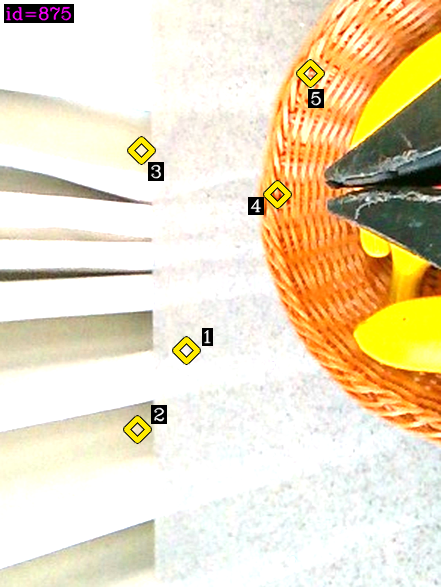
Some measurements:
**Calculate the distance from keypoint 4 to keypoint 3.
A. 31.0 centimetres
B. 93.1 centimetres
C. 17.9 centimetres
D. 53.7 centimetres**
A

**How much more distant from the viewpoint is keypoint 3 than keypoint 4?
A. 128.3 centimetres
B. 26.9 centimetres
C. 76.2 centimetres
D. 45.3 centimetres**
B

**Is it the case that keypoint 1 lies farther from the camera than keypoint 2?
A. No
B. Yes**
A

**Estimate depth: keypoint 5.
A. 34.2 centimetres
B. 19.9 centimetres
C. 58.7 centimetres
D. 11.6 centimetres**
A

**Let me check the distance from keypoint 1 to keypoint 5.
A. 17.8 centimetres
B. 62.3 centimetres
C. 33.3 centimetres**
C

